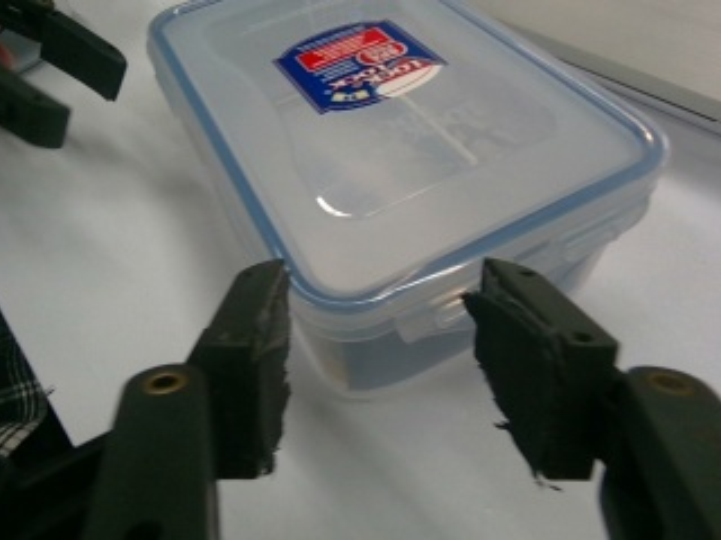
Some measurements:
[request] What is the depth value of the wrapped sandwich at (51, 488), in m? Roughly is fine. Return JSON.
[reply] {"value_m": null}
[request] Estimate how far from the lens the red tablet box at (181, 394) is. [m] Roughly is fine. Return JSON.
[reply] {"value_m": null}
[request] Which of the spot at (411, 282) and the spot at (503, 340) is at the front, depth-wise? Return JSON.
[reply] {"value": "spot at (503, 340)"}
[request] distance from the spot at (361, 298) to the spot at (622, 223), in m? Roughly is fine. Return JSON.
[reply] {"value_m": 0.08}
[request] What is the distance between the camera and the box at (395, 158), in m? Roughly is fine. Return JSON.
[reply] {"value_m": 0.15}
